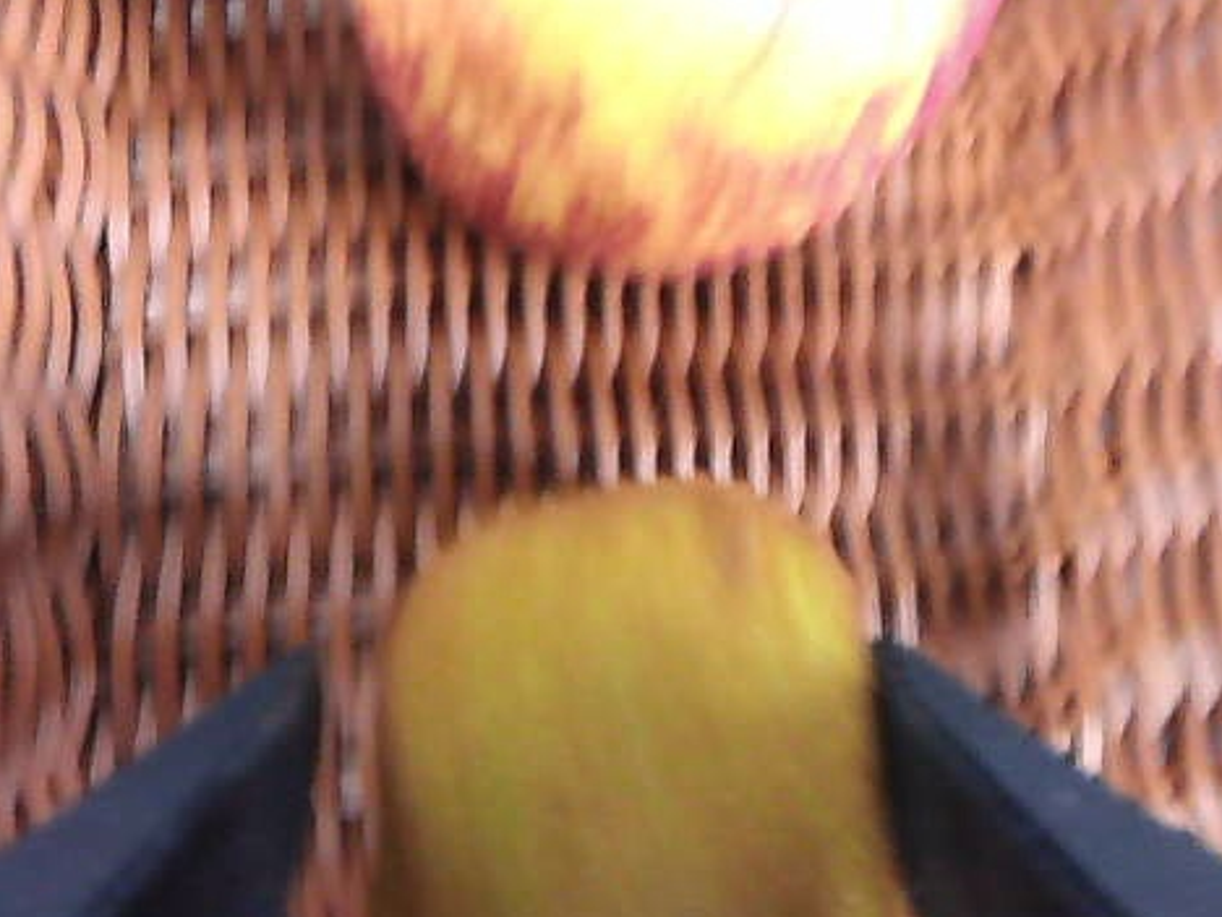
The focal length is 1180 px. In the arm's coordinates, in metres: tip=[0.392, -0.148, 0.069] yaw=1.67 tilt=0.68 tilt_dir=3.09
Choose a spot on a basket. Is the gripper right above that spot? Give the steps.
Basket: pixel (61, 440)
Going straight down, the gripper lands at: (609, 676)
Offset right in the picture ≈ -0.064 m
Offset up in the picture ≈ 0.030 m
Picture right, in the arm's axes = (cos(yaw), sin(yaw)) = (cos(1.67), sin(1.67)) = (-0.099, 0.995)
Picture up, in the arm's axes = (-sin(yaw), cos(yaw)) = (-0.995, -0.099)
Move = offset right × picture right + offset up × picture up = -0.064 × (-0.099, 0.995) + 0.030 × (-0.995, -0.099) = (-0.024, -0.067) m
Goal = tip + move = (0.392, -0.148) + (-0.024, -0.067) = (0.368, -0.215) m
Length of the move = √((-0.024)² + (-0.067)²) = 0.071 m
Lined up (within 0.02 m)? 0.071 ≥ 0.02, so no
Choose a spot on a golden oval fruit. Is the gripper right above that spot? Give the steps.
Golden oval fruit: pixel (633, 769)
Going straight down, the gripper lands at: (609, 676)
Offset right in the picture ≈ 0.000 m
Offset up in the picture ≈ -0.010 m
Picture right, in the arm's axes = (cos(yaw), sin(yaw)) = (cos(1.67), sin(1.67)) = (-0.099, 0.995)
Picture up, in the arm's axes = (-sin(yaw), cos(yaw)) = (-0.995, -0.099)
Move = offset right × picture right + offset up × picture up = 0.000 × (-0.099, 0.995) + (-0.010) × (-0.995, -0.099) = (0.010, 0.001) m
Goal = tip + move = (0.392, -0.148) + (0.010, 0.001) = (0.402, -0.147) m
Length of the move = √(0.010² + 0.001²) = 0.010 m
Lined up (within 0.02 m)? 0.010 < 0.02, so yes
